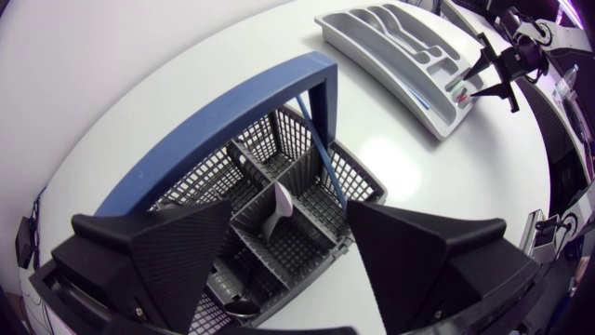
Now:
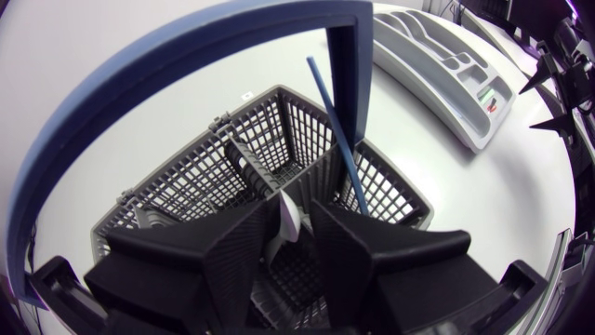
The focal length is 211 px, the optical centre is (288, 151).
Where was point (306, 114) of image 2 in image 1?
[290, 119]
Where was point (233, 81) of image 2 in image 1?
[220, 79]
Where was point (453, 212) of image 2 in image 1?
[419, 193]
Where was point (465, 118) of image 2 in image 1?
[433, 108]
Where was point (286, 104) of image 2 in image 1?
[274, 110]
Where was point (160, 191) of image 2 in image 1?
[176, 187]
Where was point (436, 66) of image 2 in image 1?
[406, 60]
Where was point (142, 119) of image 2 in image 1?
[137, 119]
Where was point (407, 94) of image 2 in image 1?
[379, 87]
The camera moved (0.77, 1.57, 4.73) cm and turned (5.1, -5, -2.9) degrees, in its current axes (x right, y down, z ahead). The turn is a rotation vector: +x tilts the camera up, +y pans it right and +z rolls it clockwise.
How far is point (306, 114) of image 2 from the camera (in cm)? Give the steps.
In image 1: (290, 119)
Lens distortion: small
With the camera's turn undone = (290, 119) rotated by (-5.1, 5, 2.9) degrees = (310, 139)
Shift in y = 139 - 114 = 25 px
Pixels from centre = 139 - 151 = -12 px
Depth = (focal length × move down - pixels from centre × move ahead) / shift = (211 × 1.57 - (-12) × 4.73) / 25 = (331.27 - (-56.76)) / 25 = 388.03 / 25 = 15.5 cm
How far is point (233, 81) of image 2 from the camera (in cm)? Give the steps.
In image 1: (220, 79)
Lens distortion: too large to triangulate
Depth by eye ≈ 37.6 cm
